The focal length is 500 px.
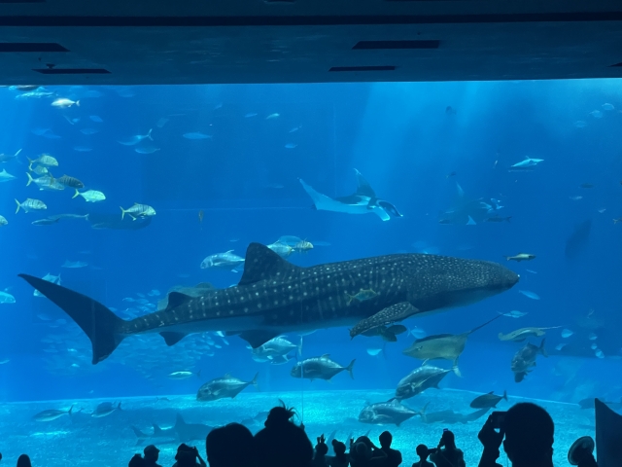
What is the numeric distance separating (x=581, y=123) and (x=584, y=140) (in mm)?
3335

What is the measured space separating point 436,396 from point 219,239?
56.6 ft

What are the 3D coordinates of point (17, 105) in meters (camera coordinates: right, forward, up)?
(-17.26, 29.53, 7.53)

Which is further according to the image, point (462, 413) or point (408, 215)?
point (408, 215)

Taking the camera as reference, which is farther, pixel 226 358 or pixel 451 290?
pixel 226 358

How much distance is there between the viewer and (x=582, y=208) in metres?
22.1

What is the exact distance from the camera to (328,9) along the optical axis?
395 centimetres

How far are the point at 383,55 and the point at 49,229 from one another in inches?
1003

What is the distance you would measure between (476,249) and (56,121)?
77.9ft

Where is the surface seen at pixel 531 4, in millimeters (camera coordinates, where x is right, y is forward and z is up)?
(1721, 3920, 1789)

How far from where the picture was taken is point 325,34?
4.45m

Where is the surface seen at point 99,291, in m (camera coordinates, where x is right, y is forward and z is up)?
(-9.27, 21.98, -2.54)

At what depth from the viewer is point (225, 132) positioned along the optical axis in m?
28.9

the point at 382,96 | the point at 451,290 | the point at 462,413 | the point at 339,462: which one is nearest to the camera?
the point at 339,462

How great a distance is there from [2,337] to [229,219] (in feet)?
41.9

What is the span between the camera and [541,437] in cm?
219

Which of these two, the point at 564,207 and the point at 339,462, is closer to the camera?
the point at 339,462

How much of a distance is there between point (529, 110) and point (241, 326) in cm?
2277

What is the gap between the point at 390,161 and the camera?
111ft

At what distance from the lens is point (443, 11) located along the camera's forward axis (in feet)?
13.1

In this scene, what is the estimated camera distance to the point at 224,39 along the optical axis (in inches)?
181

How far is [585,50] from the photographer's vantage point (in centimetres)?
504

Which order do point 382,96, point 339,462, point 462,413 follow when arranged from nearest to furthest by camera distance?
point 339,462, point 462,413, point 382,96
